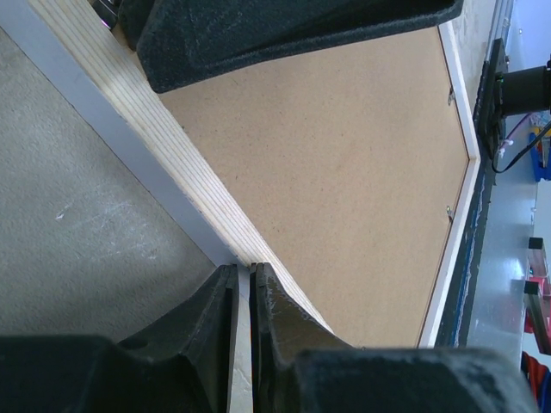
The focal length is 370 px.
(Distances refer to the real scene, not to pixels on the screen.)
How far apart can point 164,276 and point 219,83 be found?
79 millimetres

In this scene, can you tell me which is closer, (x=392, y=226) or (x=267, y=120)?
(x=267, y=120)

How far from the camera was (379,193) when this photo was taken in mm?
253

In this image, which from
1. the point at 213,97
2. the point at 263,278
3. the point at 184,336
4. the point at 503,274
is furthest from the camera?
the point at 503,274

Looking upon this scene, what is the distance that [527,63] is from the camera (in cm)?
78.2

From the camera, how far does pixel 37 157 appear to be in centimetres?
10.5

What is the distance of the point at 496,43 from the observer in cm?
57.0

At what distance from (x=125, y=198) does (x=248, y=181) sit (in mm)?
54

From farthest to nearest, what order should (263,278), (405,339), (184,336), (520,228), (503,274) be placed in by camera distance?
(520,228) → (503,274) → (405,339) → (263,278) → (184,336)

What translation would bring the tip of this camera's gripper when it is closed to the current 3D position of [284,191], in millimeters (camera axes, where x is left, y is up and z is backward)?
(-16, 34, -30)

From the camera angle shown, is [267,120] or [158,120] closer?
[158,120]

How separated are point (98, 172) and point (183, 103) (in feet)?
0.13

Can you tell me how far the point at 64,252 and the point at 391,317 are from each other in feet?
0.75

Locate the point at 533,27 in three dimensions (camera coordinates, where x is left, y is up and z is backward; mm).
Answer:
(-501, 347, -730)

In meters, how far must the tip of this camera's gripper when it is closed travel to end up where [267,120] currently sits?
0.07

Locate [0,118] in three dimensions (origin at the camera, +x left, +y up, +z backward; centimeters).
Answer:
(7.5, 2.4, -9.8)

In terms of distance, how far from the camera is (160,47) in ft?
0.28

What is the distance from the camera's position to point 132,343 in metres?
0.07

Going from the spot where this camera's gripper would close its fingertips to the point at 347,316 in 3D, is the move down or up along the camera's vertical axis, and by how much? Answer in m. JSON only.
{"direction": "down", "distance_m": 0.040}

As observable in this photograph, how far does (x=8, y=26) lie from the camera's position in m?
0.10

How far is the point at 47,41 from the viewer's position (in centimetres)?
9.5

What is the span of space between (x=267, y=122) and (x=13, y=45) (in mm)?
98

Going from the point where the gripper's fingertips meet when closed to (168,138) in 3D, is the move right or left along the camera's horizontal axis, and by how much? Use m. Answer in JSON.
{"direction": "left", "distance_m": 0.022}

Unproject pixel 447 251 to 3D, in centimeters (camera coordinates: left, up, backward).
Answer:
(-16.8, -4.4, -36.5)

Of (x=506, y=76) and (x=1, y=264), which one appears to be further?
(x=506, y=76)

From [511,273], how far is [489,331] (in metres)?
0.20

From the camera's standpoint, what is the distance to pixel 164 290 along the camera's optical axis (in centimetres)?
13.8
